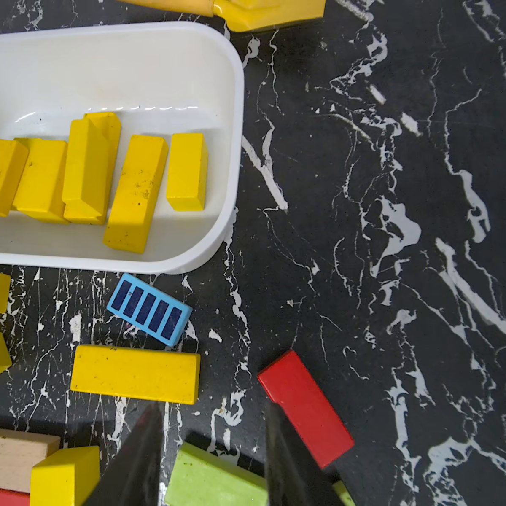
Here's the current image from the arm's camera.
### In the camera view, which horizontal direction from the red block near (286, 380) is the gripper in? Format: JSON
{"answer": "left"}

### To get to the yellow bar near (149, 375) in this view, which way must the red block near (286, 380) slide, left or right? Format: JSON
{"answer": "left"}

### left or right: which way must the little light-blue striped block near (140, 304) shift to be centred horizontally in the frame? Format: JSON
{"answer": "right"}

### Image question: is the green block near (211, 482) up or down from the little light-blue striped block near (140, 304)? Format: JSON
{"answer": "down"}

